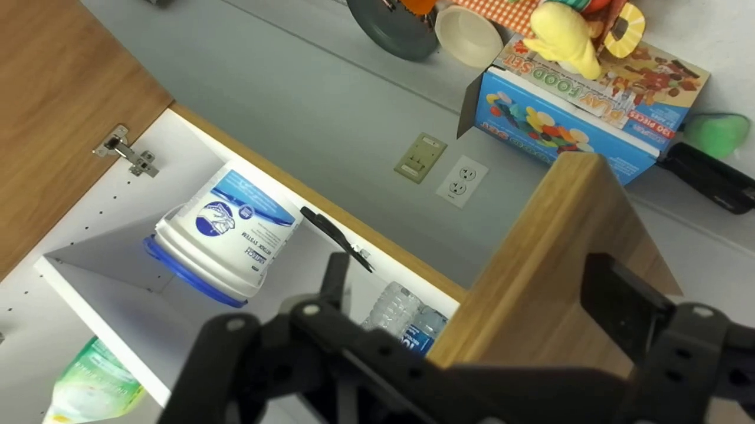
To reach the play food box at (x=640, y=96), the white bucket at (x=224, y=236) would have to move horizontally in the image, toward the right.
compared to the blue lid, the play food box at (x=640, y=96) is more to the right in this shot.
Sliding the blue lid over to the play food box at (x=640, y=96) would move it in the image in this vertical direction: up.
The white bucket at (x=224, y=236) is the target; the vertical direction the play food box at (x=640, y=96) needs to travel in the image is down.
